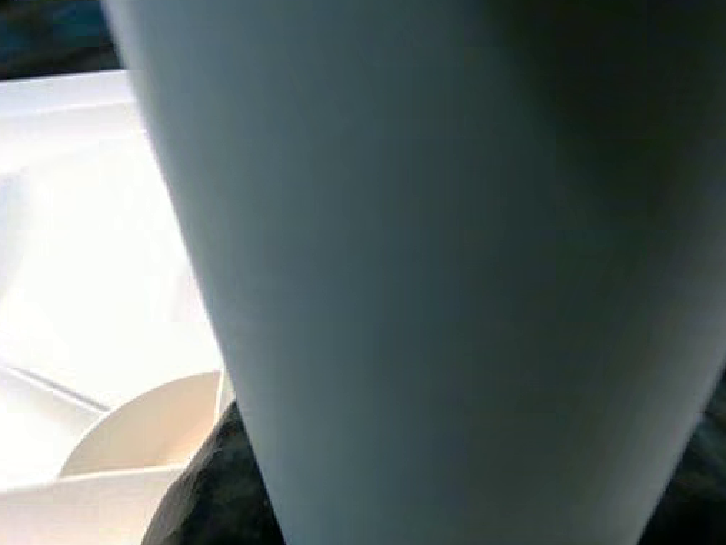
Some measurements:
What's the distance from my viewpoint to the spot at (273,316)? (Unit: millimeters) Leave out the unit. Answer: 52
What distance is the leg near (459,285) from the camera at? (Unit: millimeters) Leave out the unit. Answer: 45
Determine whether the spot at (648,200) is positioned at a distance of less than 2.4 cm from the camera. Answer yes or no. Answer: no
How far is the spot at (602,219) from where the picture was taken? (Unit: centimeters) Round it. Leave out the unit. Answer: 4
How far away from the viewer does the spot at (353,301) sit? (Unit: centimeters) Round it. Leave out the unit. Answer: 5
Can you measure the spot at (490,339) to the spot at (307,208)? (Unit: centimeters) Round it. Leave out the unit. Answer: 2
